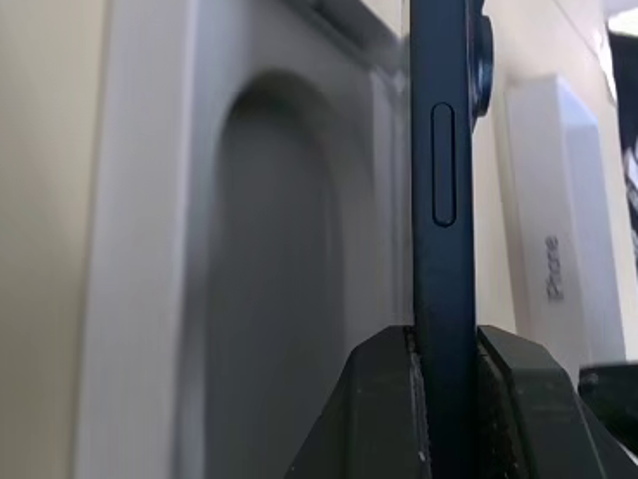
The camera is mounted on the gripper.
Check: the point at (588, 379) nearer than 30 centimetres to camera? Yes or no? Yes
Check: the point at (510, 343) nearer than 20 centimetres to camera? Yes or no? Yes
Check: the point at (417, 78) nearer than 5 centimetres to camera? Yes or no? No
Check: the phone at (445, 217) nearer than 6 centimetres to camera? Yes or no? No
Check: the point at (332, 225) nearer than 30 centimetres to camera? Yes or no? Yes
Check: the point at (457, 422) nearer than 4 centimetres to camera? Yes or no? No
